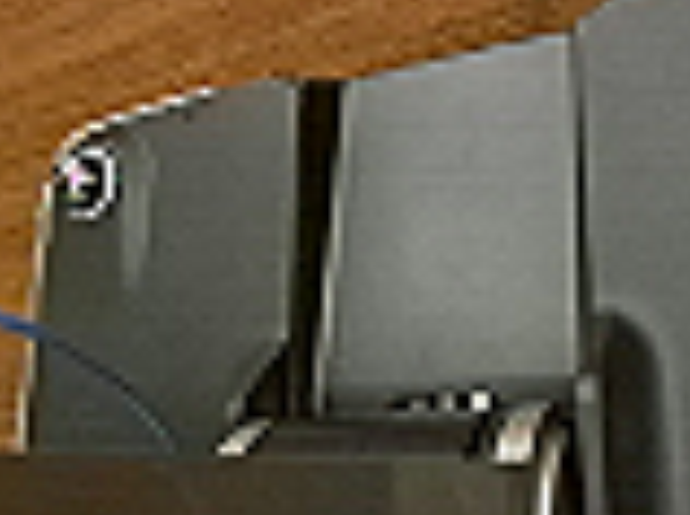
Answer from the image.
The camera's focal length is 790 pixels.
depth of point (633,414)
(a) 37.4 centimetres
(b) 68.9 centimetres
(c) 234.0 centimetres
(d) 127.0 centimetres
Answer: (a) 37.4 centimetres
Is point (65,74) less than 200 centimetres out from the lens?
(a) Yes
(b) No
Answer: (a) Yes
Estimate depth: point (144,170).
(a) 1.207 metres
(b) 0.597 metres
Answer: (b) 0.597 metres
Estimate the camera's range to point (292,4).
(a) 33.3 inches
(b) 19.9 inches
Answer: (a) 33.3 inches
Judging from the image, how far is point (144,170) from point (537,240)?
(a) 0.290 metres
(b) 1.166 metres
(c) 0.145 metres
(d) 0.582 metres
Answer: (a) 0.290 metres
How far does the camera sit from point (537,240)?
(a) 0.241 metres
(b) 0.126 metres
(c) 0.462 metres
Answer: (c) 0.462 metres
